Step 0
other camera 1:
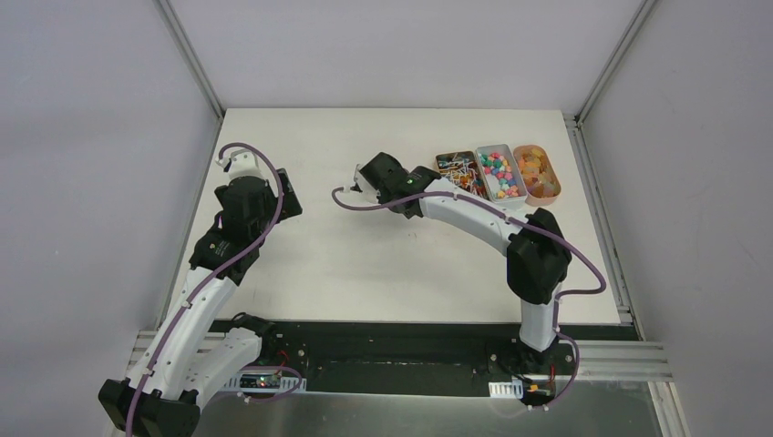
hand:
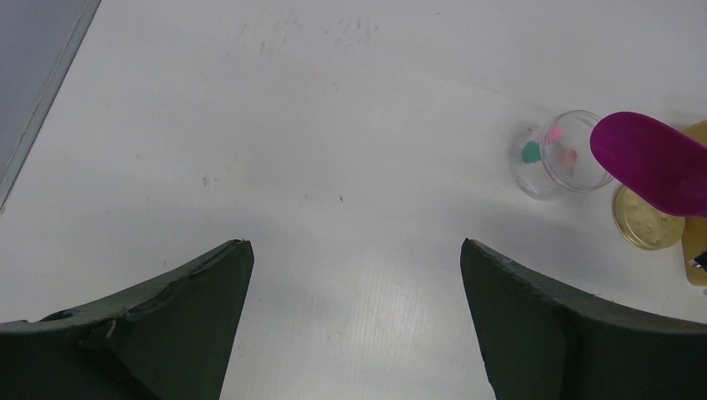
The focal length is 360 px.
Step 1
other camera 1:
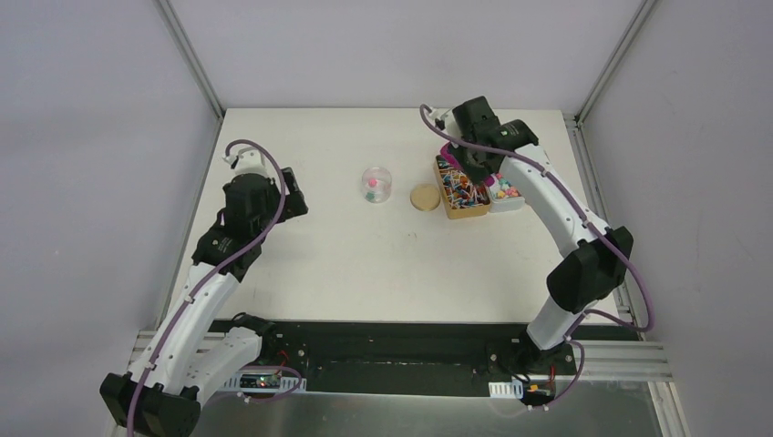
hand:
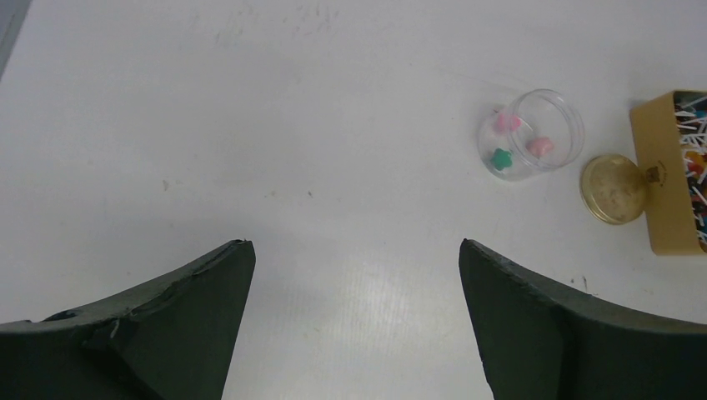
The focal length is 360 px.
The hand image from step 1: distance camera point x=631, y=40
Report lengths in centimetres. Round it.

roughly 48 cm

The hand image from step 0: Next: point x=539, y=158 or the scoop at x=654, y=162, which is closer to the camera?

the scoop at x=654, y=162

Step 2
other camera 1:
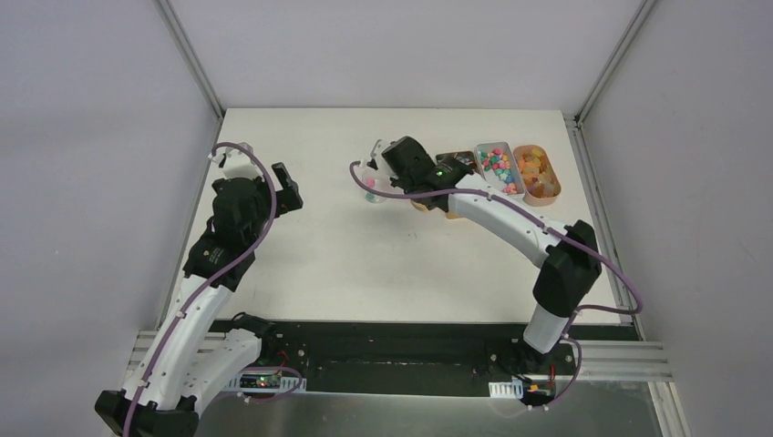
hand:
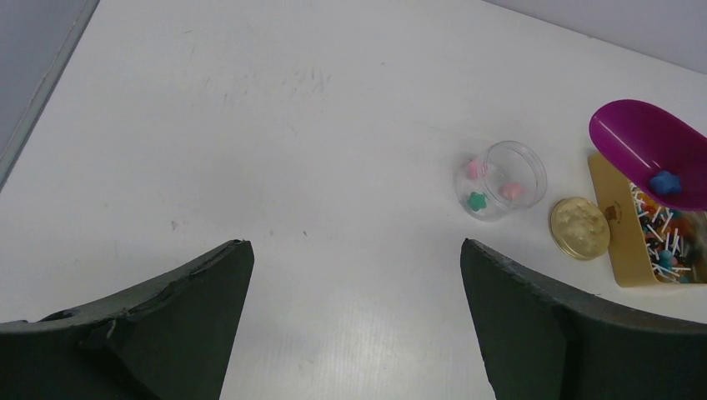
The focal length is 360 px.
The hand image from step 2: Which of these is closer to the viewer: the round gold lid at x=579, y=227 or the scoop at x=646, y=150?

the scoop

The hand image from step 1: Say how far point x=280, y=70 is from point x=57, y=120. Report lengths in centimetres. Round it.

roughly 21 cm

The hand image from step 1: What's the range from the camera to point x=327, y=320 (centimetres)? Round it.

roughly 34 cm

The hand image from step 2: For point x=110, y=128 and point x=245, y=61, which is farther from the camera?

point x=245, y=61

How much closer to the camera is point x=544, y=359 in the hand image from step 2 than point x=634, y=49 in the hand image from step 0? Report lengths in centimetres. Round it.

38 cm

